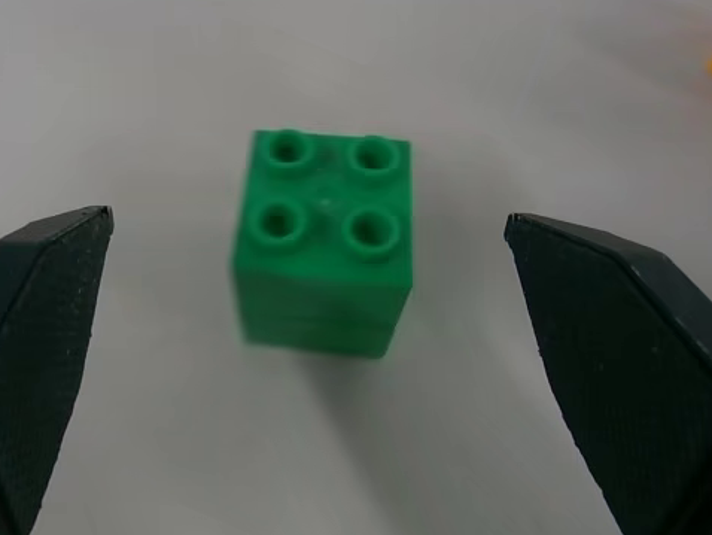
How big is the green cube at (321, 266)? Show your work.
Real size ~ 4.4 cm
Endpoints: (316, 351), (331, 134)
Size in pixels = sqrt((331 - 316)**2 + (351 - 134)**2) = 218 px
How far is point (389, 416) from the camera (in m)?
0.11
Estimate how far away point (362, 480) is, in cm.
10.6
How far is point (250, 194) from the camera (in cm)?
11.1
